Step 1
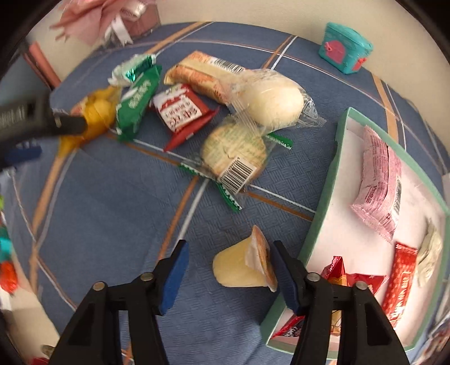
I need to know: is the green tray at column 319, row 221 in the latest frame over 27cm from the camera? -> No
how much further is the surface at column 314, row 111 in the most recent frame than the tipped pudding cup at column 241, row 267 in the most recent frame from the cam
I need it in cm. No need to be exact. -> 4
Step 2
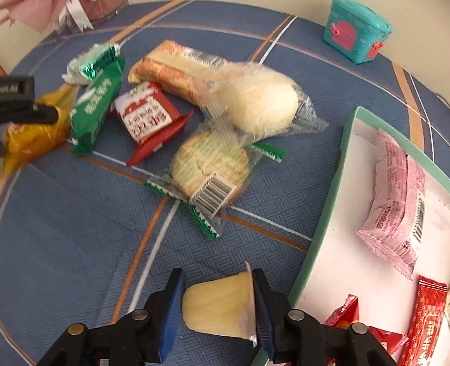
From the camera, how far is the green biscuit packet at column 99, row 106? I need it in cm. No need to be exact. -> 15
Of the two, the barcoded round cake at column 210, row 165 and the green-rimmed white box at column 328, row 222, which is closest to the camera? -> green-rimmed white box
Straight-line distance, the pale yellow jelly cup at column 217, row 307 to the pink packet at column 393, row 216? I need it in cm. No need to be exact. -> 12
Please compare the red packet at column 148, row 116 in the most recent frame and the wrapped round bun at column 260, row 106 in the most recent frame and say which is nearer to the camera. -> wrapped round bun
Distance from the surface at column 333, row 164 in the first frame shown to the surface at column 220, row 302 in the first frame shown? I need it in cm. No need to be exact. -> 15
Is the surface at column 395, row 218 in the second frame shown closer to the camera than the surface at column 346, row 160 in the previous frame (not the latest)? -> Yes
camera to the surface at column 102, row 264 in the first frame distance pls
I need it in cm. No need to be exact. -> 13
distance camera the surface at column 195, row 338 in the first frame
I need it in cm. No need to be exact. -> 11
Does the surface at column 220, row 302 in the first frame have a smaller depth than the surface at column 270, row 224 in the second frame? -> Yes
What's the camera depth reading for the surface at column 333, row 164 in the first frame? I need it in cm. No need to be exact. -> 13
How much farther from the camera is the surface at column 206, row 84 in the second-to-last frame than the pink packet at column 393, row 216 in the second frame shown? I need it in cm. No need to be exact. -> 4
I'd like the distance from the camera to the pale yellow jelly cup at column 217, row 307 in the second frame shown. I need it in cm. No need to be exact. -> 9
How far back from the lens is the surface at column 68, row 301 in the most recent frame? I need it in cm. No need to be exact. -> 11
